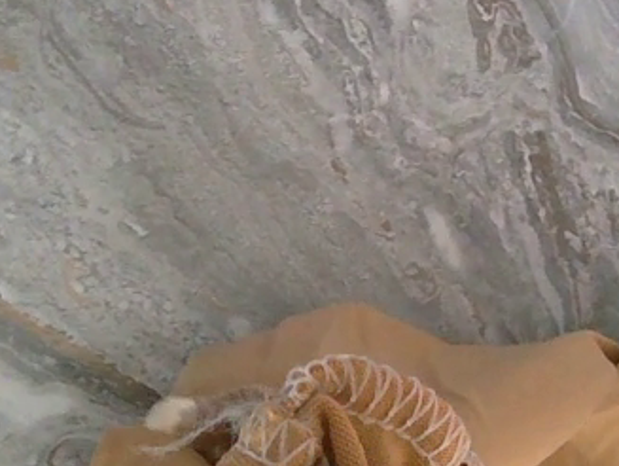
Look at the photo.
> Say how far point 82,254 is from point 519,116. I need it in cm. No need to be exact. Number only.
24
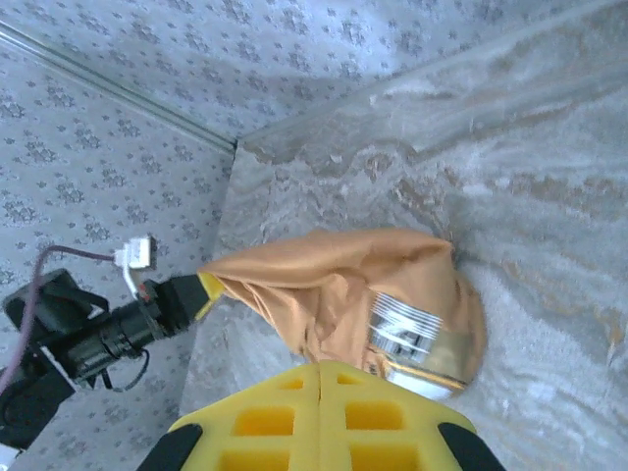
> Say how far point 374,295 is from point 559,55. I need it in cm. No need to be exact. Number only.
35
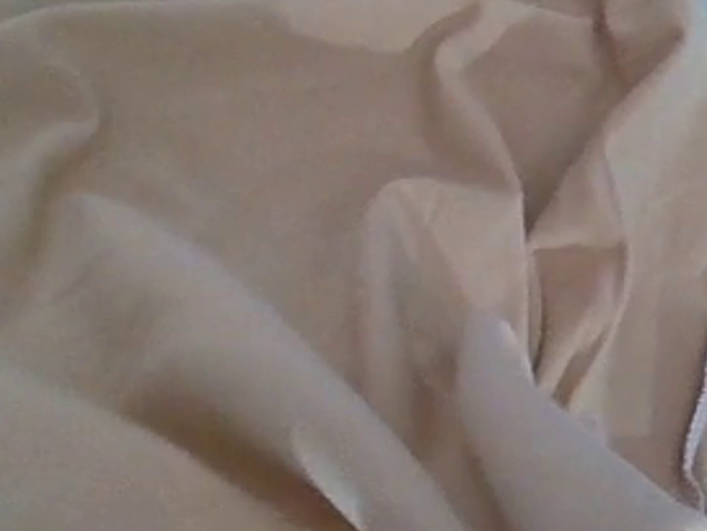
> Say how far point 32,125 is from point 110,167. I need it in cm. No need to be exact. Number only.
2
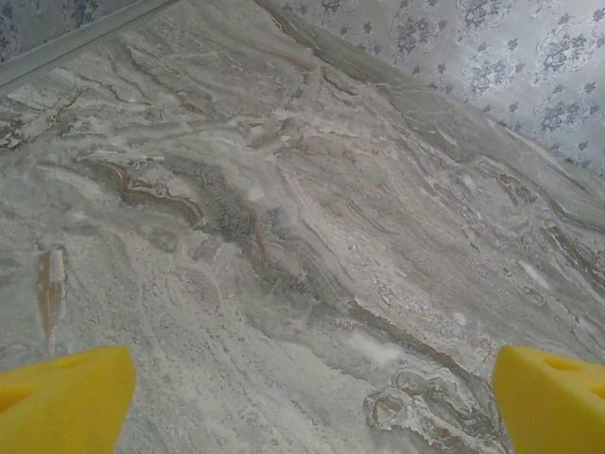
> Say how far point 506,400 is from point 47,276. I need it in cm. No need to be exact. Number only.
21
